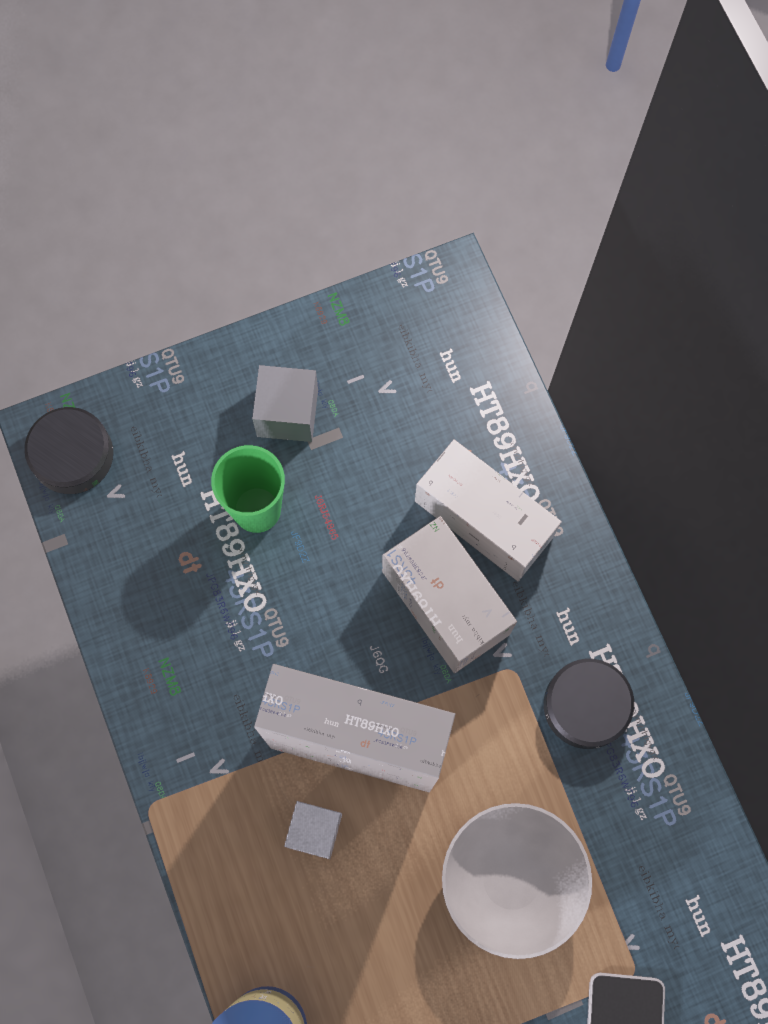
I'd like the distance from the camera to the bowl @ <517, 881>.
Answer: 1.31 m.
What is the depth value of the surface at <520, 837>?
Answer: 1.32 m.
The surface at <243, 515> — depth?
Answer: 1.30 m.
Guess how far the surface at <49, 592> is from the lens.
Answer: 2.27 m.
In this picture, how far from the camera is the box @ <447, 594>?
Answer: 1.31 m.
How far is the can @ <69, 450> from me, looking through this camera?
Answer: 1.39 m.
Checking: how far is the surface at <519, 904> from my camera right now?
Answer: 1.31 m.
